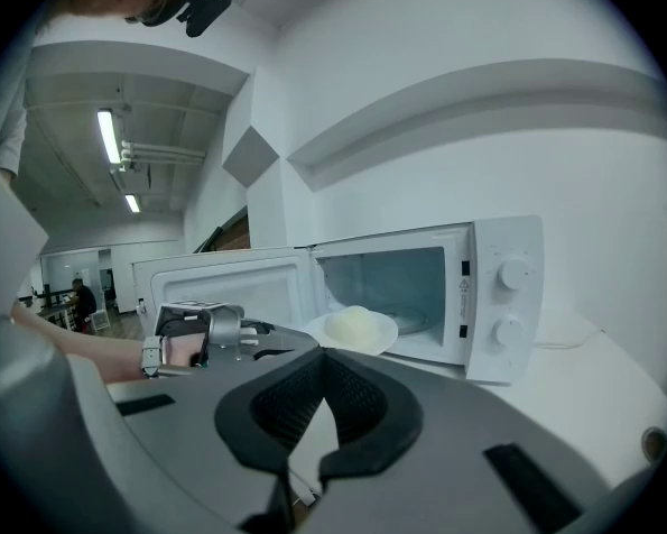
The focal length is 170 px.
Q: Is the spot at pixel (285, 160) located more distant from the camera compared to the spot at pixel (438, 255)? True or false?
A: true
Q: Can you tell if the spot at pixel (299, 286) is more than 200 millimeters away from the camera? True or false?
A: true
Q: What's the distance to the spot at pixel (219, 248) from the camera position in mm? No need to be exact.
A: approximately 2128 millimeters
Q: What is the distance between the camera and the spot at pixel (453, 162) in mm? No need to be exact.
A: approximately 451 millimeters
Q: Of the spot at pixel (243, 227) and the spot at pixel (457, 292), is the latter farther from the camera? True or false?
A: false
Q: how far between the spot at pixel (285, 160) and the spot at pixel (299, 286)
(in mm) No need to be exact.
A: approximately 676 millimeters
